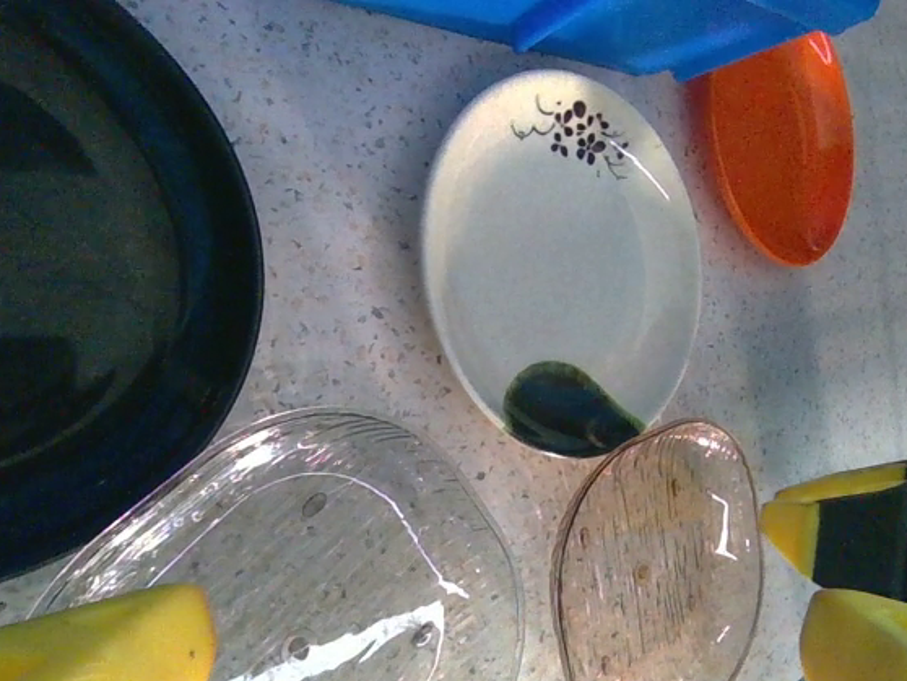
If the arm reached for the image centre instead of the glossy black plate at (90,277), which way would it be off from the glossy black plate at (90,277), right or left? Right.
Suppose the orange plate at (781,147) moved straight down the image without any sideways drift. Would it end up in the right half of the frame? Yes.
